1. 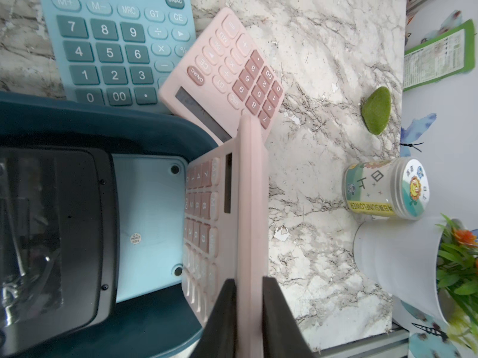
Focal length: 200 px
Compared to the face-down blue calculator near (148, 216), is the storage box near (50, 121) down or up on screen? up
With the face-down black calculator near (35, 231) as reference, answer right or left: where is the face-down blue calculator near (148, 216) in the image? right
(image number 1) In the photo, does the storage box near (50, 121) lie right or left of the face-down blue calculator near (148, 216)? left
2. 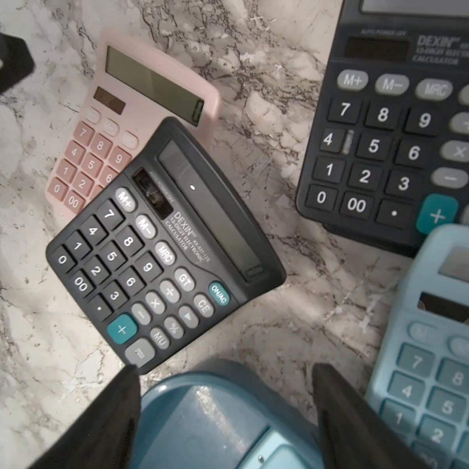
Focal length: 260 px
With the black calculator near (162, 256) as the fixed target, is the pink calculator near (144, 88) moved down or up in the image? down
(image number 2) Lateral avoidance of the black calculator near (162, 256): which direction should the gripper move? right
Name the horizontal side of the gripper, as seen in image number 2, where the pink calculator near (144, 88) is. left
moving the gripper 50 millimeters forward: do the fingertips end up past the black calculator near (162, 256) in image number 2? Nope
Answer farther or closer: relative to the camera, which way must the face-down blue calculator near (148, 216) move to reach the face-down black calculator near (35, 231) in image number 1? closer
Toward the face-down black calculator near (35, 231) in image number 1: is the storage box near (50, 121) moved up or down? down
